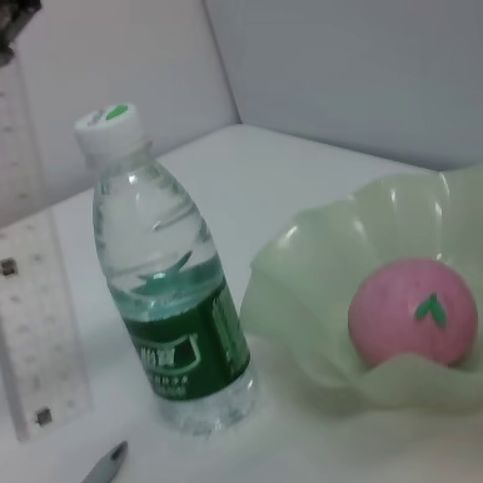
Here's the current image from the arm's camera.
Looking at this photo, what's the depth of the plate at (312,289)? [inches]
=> 18.7 in
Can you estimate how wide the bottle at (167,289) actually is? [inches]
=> 2.3 in
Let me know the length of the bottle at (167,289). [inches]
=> 7.1 in
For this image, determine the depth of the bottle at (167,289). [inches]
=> 14.8 in
